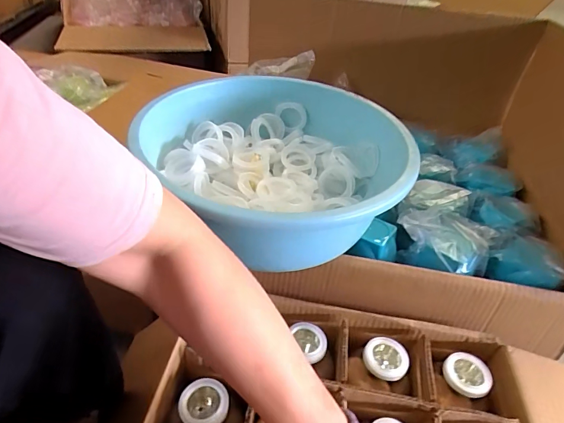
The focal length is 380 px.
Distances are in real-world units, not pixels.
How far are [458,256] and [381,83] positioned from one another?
49.4cm

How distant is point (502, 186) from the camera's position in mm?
705

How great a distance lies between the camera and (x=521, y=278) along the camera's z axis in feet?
1.84

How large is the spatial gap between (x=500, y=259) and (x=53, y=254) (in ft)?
1.90

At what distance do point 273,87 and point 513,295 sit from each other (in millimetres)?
463

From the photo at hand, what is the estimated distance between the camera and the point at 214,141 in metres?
0.55

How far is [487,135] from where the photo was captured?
2.689ft

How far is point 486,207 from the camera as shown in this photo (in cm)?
66.6

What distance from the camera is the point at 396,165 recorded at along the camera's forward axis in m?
0.58

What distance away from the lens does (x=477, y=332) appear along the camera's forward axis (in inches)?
20.70

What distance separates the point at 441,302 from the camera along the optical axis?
534mm

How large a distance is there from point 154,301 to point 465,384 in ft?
1.30

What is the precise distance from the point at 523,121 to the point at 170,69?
0.92 metres

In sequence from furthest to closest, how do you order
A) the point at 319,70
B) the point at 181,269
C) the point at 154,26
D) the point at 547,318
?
the point at 154,26 > the point at 319,70 > the point at 547,318 > the point at 181,269

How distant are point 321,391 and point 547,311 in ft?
1.25

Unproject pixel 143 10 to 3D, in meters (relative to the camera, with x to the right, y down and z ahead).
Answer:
(-0.417, -0.599, 1.121)

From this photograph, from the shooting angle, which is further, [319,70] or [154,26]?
[154,26]

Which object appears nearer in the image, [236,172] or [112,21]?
[236,172]

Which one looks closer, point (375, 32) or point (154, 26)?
point (375, 32)

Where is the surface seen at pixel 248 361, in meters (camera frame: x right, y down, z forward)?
(-0.026, 0.113, 0.287)

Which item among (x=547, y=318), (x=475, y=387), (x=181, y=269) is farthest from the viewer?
(x=547, y=318)

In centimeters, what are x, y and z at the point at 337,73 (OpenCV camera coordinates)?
(12.2, -30.9, 86.0)

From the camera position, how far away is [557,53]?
79.9cm
